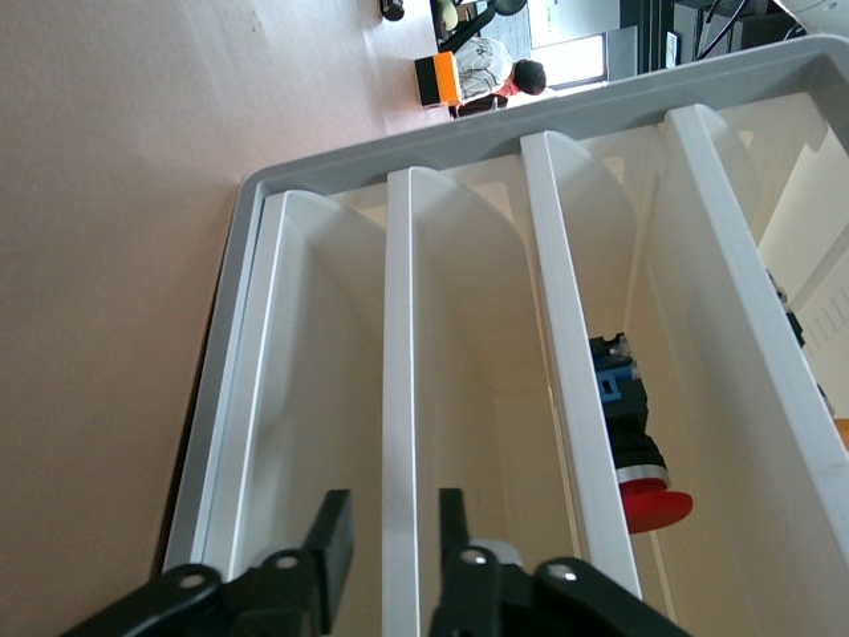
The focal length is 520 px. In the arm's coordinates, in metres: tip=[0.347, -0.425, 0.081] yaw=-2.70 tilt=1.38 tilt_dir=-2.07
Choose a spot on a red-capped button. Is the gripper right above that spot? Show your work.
Red-capped button: pixel (636, 458)
Going straight down, the gripper lands at: (396, 518)
Offset right in the image ≈ 0.043 m
Offset up in the image ≈ 0.024 m
Image right, in the arm's axes = (cos(yaw), sin(yaw)) = (cos(-2.70), sin(-2.70)) = (-0.904, -0.427)
Image up, in the arm's axes = (-sin(yaw), cos(yaw)) = (0.427, -0.904)
Move = offset right * image right + offset up * image up = 0.043 * (-0.904, -0.427) + 0.024 * (0.427, -0.904) = (-0.029, -0.040) m
New position = tip + move = (0.347, -0.425) + (-0.029, -0.040) = (0.318, -0.465) m
Length of the move = sqrt((-0.029)^2 + (-0.040)^2) = 0.049 m
Lined up (within 0.02 m)? 0.049 >= 0.02, so no
